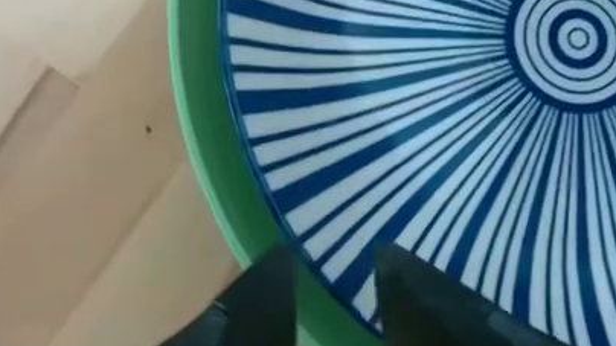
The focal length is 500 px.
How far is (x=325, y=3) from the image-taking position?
0.147 m

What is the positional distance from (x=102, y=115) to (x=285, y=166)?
6.6 cm

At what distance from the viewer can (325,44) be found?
14.8 centimetres

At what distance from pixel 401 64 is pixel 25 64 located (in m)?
0.123

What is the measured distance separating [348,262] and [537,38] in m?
0.090

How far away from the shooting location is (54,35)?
0.161 meters

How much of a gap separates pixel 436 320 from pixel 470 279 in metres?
0.076

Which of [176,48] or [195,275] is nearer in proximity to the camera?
[176,48]

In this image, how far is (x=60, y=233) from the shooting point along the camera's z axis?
0.157 meters

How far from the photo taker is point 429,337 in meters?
0.076

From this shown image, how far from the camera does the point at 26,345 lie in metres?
0.155

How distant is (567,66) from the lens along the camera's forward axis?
0.502 ft

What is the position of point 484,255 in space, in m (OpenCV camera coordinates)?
(0.051, 0.024, 0.144)

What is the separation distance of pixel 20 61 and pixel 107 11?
0.033 metres

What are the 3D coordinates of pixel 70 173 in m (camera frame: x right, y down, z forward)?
(-0.078, 0.000, 0.159)

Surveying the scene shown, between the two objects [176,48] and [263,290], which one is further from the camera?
[176,48]

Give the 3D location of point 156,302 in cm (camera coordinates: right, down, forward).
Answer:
(-4.9, 4.2, 15.8)

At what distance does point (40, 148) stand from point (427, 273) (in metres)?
0.132

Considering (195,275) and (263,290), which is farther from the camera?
(195,275)

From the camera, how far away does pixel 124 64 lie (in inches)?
6.34

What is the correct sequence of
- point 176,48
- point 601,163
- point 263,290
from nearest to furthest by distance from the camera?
point 263,290
point 176,48
point 601,163

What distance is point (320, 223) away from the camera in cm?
14.2

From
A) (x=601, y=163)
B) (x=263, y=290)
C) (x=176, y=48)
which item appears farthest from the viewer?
(x=601, y=163)
